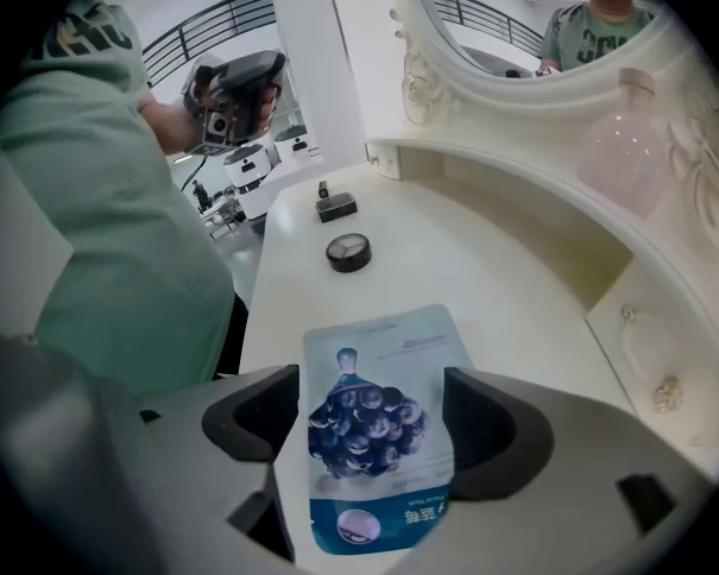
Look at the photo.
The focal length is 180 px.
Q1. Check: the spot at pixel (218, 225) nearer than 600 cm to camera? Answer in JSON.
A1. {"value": true}

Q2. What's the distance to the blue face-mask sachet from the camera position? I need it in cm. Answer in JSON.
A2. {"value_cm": 11.4}

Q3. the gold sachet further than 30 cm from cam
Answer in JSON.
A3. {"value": null}

